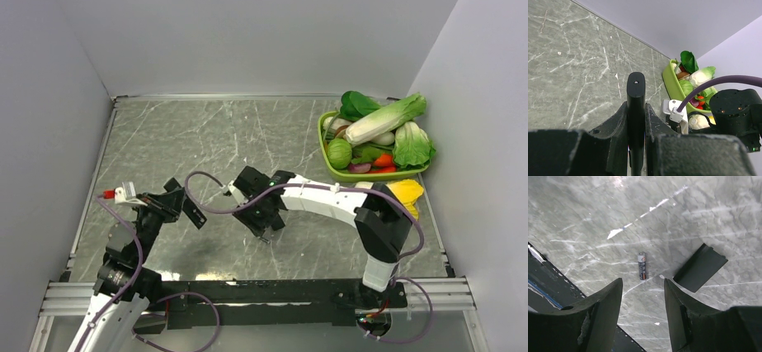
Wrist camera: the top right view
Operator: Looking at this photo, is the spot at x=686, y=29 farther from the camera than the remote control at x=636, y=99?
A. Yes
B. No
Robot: A
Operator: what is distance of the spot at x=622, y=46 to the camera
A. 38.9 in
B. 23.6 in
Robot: B
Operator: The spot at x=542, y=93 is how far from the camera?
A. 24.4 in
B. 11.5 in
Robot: B
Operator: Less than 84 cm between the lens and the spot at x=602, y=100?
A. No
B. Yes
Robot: B
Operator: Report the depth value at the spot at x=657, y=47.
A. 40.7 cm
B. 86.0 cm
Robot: B
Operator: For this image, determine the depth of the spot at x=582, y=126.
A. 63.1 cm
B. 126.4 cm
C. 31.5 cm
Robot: C
